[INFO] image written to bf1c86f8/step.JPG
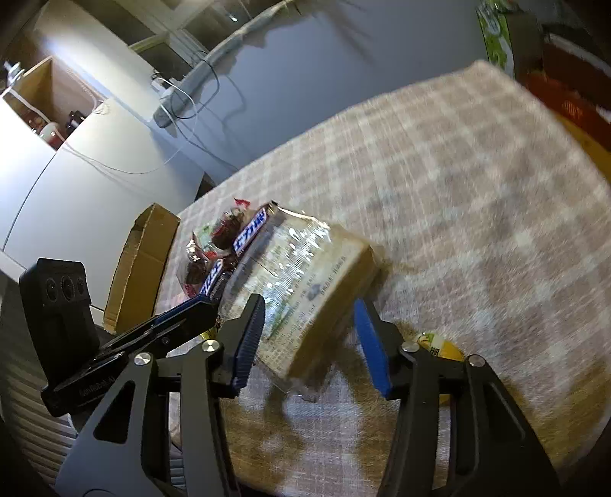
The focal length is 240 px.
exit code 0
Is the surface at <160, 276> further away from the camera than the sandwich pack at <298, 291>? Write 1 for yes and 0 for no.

1

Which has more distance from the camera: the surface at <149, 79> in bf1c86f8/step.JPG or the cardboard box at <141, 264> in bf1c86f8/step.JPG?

surface at <149, 79> in bf1c86f8/step.JPG

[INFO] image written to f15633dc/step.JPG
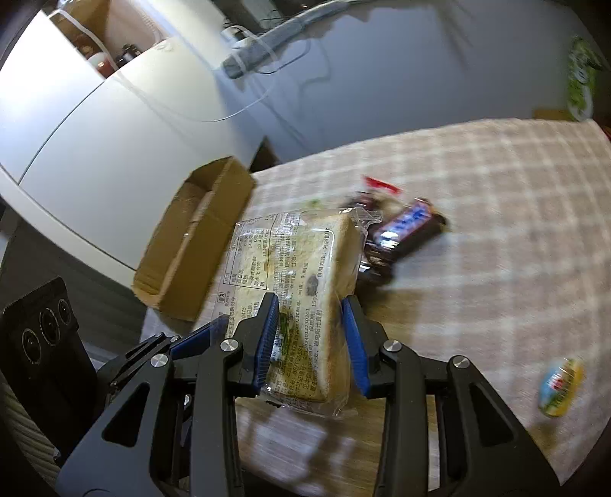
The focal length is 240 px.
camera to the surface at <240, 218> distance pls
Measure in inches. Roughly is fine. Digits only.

14

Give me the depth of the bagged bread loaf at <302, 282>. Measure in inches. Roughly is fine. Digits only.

5

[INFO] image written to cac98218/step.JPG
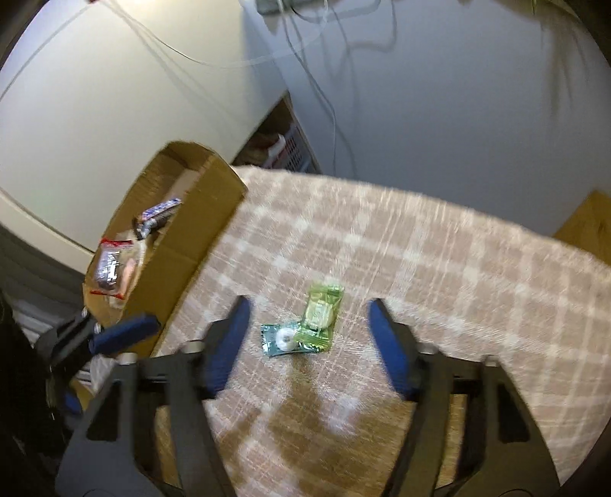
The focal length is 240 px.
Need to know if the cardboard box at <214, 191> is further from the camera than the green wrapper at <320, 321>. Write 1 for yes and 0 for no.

1

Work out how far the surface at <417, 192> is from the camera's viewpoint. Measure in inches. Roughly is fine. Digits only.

30

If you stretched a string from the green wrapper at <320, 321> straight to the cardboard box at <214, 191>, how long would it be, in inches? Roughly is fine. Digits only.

6

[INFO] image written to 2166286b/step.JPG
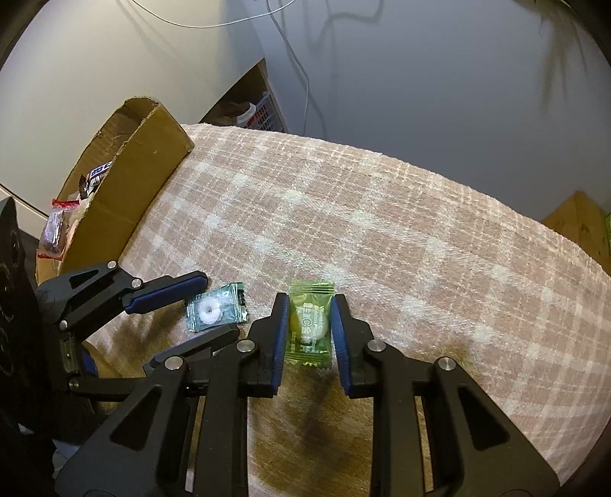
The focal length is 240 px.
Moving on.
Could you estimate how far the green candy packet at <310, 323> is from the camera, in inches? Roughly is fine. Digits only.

5

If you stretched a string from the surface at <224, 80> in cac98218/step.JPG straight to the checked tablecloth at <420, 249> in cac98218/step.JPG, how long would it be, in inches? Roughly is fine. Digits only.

20

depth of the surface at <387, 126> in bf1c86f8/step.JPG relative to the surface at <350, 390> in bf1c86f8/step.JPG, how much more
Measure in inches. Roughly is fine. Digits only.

4

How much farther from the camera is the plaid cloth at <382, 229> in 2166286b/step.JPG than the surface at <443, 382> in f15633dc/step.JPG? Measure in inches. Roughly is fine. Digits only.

3

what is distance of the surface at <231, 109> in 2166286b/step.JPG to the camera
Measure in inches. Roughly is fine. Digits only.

24

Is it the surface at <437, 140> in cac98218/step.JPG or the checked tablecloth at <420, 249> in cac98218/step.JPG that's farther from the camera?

surface at <437, 140> in cac98218/step.JPG

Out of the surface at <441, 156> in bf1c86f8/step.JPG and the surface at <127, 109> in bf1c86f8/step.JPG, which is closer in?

surface at <441, 156> in bf1c86f8/step.JPG

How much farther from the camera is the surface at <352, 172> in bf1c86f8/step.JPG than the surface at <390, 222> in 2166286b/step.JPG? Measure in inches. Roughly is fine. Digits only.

3

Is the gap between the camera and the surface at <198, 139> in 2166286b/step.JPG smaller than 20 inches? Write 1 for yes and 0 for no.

1

